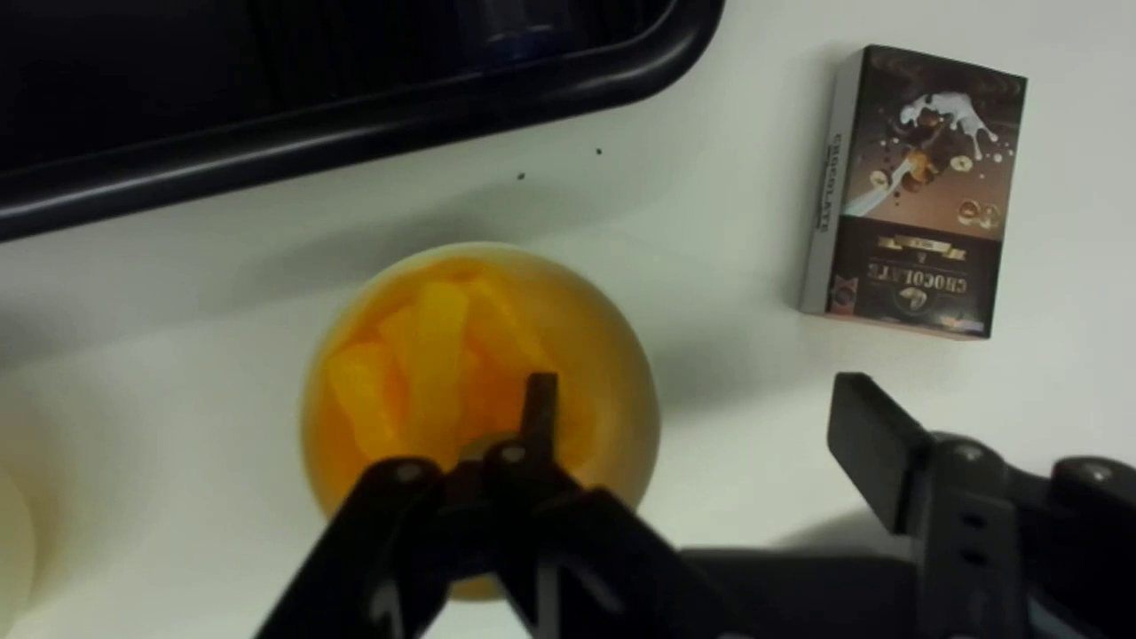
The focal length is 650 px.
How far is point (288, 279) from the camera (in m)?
0.18
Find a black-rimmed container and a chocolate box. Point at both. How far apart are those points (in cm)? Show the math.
Black-rimmed container: at (497, 116), depth ~ 15.7 cm
Chocolate box: at (923, 195), depth ~ 18.5 cm
Offset in the image plane ~ 11.8 cm
Depth offset = 18.5 - 15.7 = 2.8 cm
Distance = sqrt(offset in the image plane**2 + depth offset**2) = sqrt(11.8**2 + 2.8**2) = 12.1 cm
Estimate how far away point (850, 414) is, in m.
0.15
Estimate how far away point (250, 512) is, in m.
0.18
